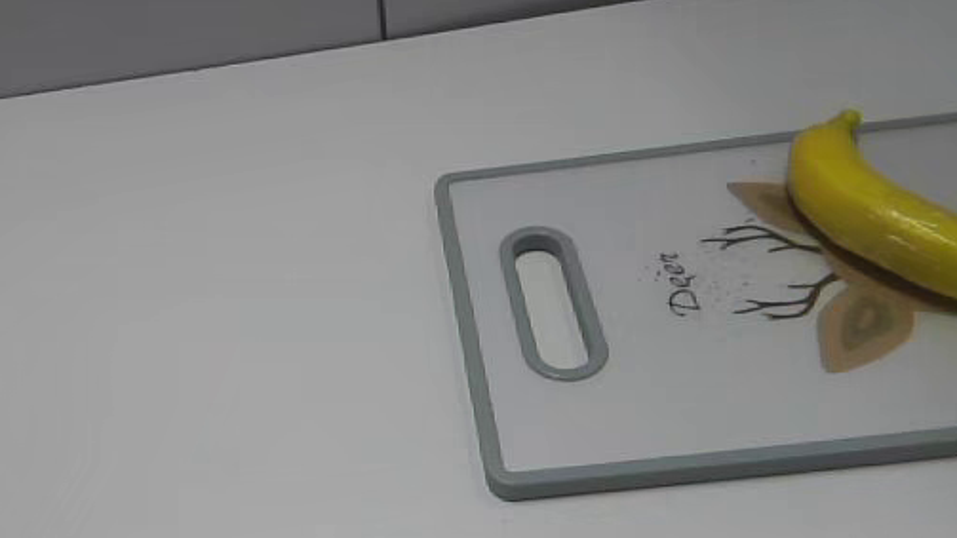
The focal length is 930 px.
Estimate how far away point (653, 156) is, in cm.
54.2
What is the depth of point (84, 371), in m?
0.483
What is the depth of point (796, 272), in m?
0.471
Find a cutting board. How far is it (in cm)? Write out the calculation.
Pixel: (748, 352)
Opposite edges: (461, 338), (911, 290)
Apparent size = sqrt((911 - 461)**2 + (338 - 290)**2) = 453 px
Actual size ~ 21.8 cm
Distance = focal length * actual size / apparent size = 930 * 21.8 / 453 = 44.8 cm
